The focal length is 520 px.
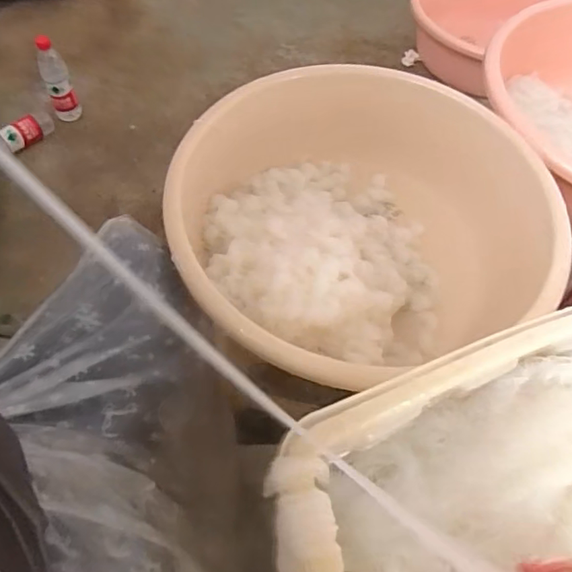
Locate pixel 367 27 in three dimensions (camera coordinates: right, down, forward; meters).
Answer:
(0.236, -0.759, 1.465)

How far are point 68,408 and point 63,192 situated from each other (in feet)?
2.61

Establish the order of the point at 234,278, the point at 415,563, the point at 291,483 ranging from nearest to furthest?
1. the point at 291,483
2. the point at 415,563
3. the point at 234,278

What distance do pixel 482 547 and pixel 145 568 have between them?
28.6 cm

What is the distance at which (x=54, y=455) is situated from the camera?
46.5 cm

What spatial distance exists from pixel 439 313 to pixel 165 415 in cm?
37.6

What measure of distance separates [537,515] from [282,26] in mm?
1392

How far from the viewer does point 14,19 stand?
146.2cm

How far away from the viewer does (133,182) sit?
3.785 feet

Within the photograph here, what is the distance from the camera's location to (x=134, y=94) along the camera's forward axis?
51.06 inches

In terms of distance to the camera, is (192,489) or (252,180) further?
(252,180)

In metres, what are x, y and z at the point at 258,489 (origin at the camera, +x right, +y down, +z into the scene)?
(-0.045, 0.303, 0.852)

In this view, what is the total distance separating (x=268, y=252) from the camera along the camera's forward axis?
0.63 metres

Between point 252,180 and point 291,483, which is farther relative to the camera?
point 252,180

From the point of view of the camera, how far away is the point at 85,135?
121.5 centimetres

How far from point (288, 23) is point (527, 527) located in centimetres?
140.4

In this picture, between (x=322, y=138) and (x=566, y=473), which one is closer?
(x=566, y=473)

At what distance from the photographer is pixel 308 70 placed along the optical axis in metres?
0.72

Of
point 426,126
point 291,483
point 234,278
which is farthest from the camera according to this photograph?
point 426,126

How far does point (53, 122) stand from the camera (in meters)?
1.21

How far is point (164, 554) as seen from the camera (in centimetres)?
49.8

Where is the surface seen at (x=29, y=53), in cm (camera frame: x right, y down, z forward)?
(-78.0, -70.7, 146.6)

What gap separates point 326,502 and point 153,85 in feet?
3.90
